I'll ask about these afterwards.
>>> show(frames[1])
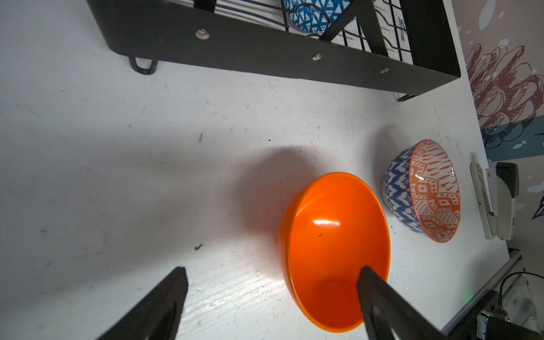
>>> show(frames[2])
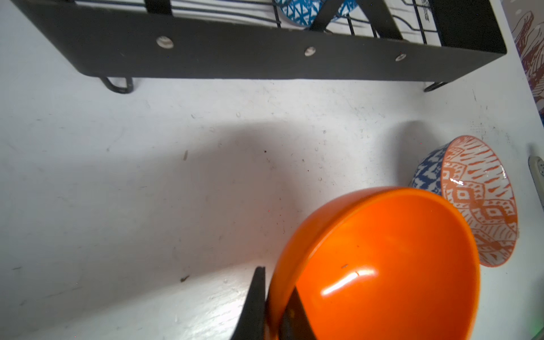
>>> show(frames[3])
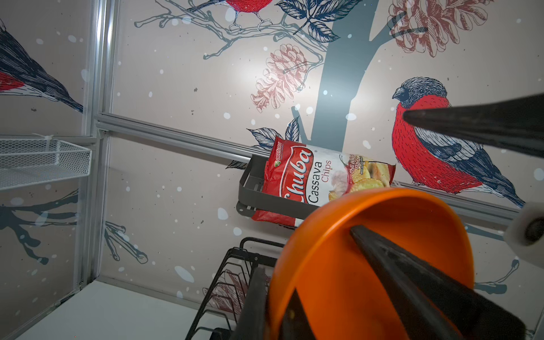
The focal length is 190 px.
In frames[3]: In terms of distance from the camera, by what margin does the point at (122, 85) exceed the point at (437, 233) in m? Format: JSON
{"result_m": 0.386}
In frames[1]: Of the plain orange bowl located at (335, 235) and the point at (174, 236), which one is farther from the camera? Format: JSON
{"result": "plain orange bowl located at (335, 235)"}
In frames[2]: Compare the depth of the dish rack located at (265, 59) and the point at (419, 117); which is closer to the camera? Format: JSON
{"result": "dish rack located at (265, 59)"}
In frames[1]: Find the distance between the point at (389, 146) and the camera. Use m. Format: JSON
{"result_m": 0.296}
